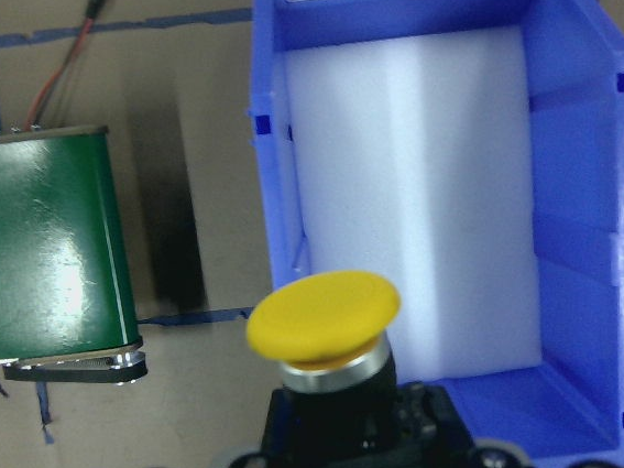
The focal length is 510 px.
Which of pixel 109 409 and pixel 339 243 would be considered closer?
pixel 339 243

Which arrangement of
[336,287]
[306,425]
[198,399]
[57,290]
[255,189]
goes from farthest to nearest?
[198,399] → [255,189] → [57,290] → [336,287] → [306,425]

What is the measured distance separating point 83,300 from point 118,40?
0.663ft

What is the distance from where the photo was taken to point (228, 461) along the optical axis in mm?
114

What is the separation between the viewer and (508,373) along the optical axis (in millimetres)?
395

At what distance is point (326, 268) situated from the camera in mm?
389

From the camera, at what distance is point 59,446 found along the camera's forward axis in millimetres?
454

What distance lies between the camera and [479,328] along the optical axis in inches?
15.48

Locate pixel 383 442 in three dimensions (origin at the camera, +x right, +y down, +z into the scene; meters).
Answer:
(0.018, 0.053, 0.129)

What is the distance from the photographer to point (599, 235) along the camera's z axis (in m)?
0.293

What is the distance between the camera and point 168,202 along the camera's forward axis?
418 millimetres

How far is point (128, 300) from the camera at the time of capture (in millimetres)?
366

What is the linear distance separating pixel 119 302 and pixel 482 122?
0.290 meters

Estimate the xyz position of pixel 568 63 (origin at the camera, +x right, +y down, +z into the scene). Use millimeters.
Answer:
(156, -104, 308)

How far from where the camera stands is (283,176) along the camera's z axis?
0.945 ft

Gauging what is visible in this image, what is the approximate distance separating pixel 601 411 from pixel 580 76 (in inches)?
8.08

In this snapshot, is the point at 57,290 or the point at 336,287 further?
the point at 57,290

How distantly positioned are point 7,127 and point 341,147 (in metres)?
0.271

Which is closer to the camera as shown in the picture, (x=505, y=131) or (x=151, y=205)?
(x=505, y=131)

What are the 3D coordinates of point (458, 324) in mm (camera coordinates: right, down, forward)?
(113, 70, 393)

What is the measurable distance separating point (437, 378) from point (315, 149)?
0.660 ft

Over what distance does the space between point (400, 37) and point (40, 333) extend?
331 millimetres

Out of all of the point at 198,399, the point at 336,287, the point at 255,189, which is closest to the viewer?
the point at 336,287
